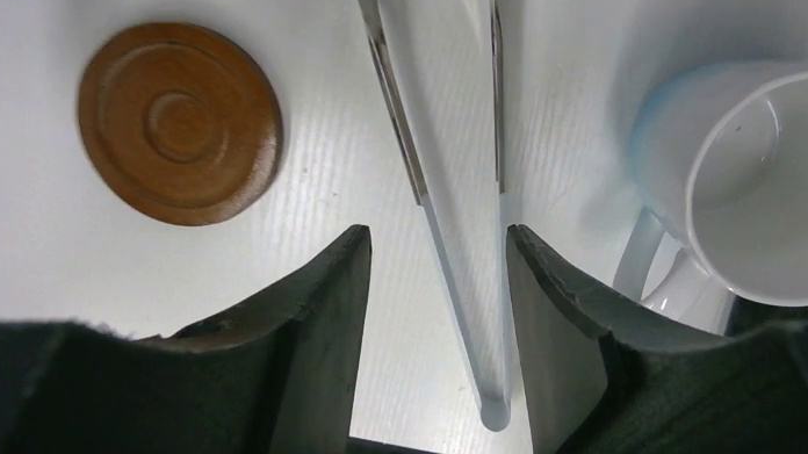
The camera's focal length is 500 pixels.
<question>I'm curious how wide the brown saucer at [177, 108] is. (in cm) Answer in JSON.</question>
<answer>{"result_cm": 11.1}</answer>
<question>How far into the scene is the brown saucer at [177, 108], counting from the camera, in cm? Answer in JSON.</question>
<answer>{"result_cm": 26.4}</answer>
